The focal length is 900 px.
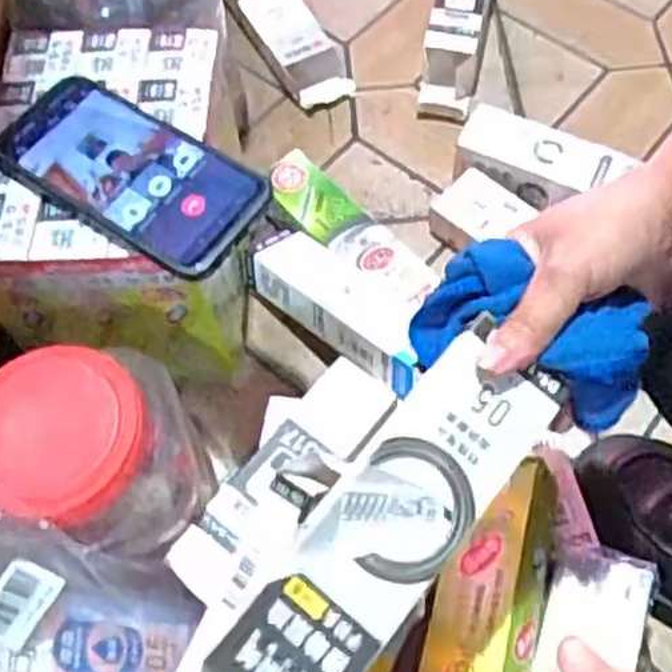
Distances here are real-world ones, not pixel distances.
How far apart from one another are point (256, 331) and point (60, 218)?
0.198 m

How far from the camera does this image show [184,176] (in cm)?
53.1

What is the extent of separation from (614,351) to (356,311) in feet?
0.839

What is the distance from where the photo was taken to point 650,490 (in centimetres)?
56.5

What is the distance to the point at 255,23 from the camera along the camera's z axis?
31.07 inches

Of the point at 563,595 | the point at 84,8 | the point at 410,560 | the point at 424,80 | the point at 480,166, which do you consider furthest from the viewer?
the point at 424,80

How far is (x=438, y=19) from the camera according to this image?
0.766 m

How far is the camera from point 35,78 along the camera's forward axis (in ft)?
1.933

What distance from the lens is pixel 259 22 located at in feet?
2.581

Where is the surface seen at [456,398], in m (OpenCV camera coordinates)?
(0.054, 0.027, 0.406)

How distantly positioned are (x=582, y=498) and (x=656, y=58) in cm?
45.0

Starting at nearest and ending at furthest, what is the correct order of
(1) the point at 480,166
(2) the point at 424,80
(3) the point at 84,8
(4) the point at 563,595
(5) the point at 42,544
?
(5) the point at 42,544 < (4) the point at 563,595 < (3) the point at 84,8 < (1) the point at 480,166 < (2) the point at 424,80

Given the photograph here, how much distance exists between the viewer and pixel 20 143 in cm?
54.8

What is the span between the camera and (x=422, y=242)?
718mm

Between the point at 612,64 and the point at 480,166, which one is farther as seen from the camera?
the point at 612,64

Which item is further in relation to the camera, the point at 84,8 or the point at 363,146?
the point at 363,146

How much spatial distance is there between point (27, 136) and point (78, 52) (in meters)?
0.084

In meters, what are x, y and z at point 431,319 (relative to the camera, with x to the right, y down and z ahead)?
(0.047, -0.009, 0.440)

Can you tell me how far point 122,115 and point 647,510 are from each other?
1.326 feet

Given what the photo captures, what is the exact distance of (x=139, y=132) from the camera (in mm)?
544

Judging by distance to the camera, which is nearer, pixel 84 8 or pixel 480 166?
pixel 84 8

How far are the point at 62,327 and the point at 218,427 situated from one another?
0.446ft

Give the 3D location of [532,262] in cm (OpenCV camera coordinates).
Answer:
(9.1, -3.4, 41.0)
